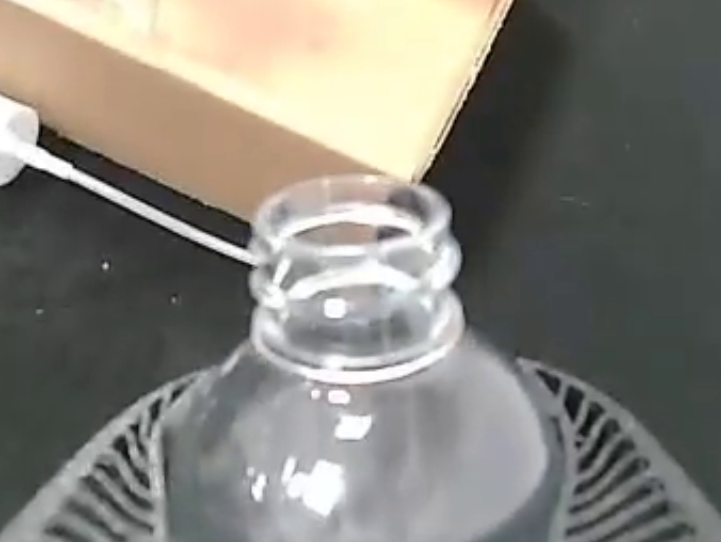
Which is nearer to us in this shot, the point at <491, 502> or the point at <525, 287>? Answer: point at <491, 502>
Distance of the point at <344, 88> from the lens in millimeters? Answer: 318
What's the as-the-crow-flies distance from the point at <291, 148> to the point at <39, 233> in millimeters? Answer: 78
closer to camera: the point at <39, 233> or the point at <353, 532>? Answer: point at <353, 532>
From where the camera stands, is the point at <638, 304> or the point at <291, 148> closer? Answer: point at <291, 148>
